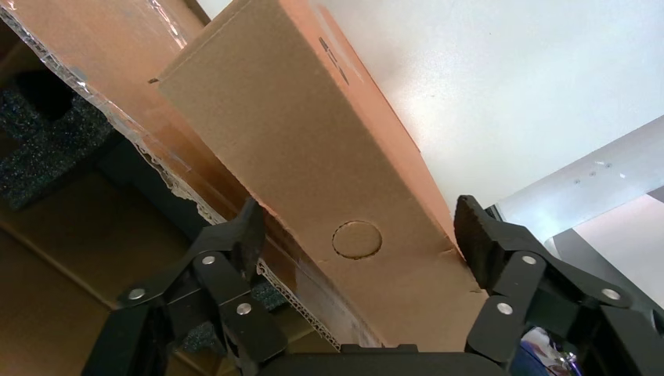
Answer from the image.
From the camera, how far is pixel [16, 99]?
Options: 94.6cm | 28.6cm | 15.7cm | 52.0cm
28.6cm
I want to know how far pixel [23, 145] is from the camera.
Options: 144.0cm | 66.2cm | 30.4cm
30.4cm
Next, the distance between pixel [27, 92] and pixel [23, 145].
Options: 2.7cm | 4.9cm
4.9cm
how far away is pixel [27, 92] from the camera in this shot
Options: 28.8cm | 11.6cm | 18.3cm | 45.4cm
28.8cm
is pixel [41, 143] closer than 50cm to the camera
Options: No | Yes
Yes
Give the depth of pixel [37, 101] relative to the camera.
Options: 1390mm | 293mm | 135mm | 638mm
293mm
